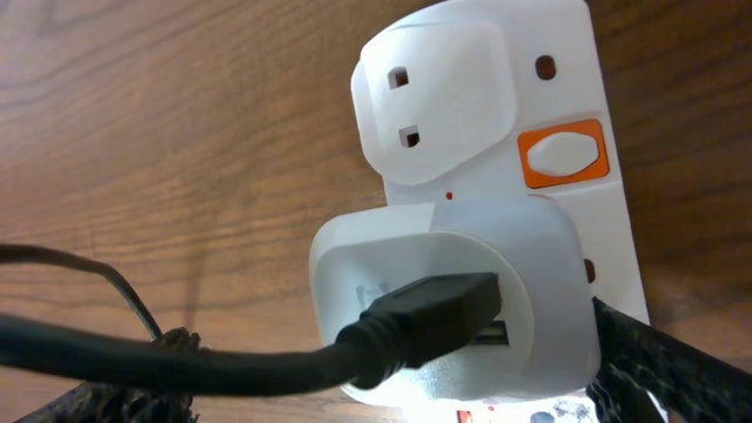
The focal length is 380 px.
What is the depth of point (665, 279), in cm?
11.3
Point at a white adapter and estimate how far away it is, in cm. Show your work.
Location: (478, 95)
Edges: (320, 232), (620, 175)
Apparent span = sqrt((620 - 320)^2 + (232 - 175)^2) = 305 px
True span: about 8.1 cm
Depth = focal length * true span / apparent span = 380 * 8.1 / 305 = 10.1 cm
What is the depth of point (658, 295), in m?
0.114
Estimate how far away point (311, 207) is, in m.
0.170
